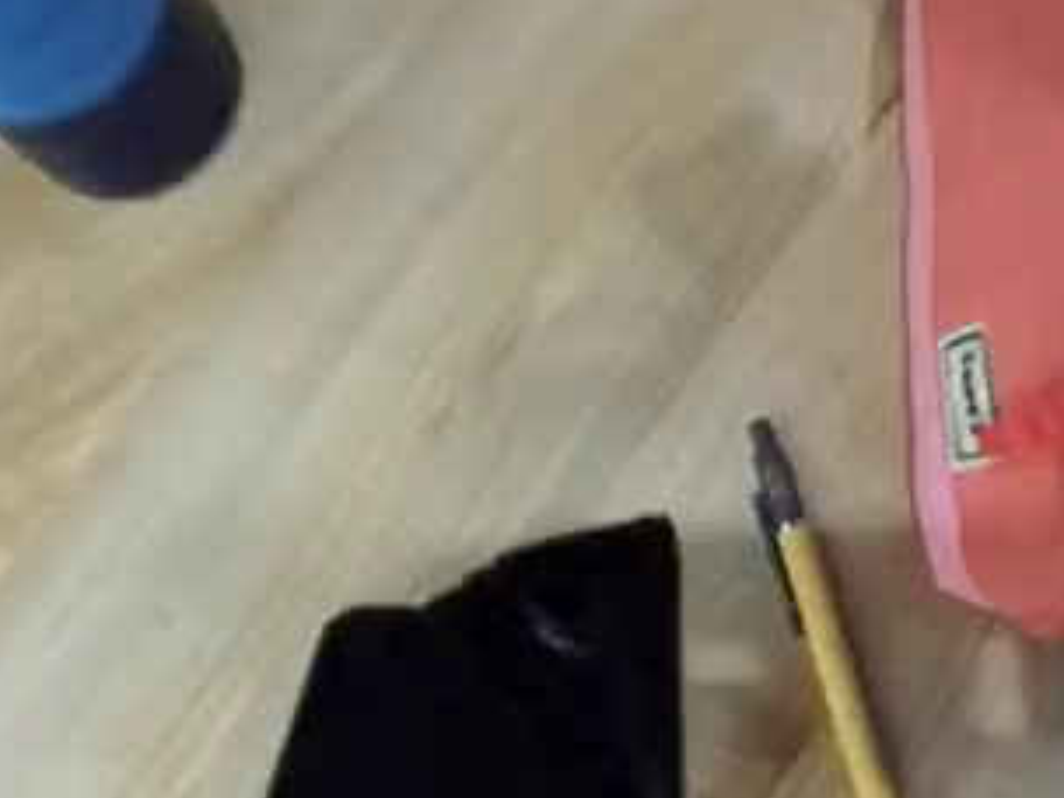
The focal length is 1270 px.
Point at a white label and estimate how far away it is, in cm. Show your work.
Location: (971, 390)
Endpoints: (961, 331), (976, 463)
Span in pixels = √((976 − 961)² + (463 − 331)²) = 133 px
True span ≈ 3.5 cm
Depth = focal length × true span / span in pixels = 1270 × 3.5 / 133 = 33.4 cm
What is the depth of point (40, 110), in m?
0.344
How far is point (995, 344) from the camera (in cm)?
32.1
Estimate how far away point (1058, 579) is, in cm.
31.9
